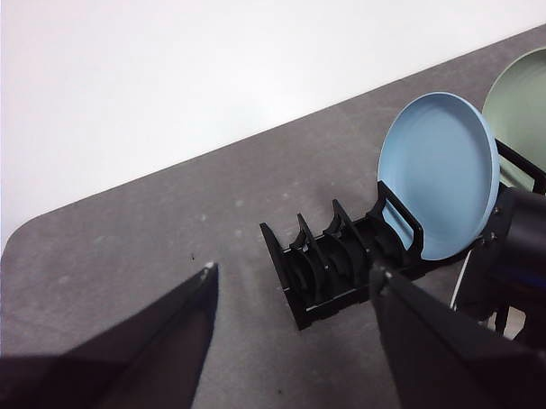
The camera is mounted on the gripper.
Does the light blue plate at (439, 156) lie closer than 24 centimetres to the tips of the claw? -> no
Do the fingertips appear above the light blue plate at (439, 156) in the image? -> no
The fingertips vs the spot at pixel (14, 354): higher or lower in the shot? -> higher
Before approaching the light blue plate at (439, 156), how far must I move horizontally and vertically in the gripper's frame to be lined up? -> right 17.9 centimetres and down 6.4 centimetres
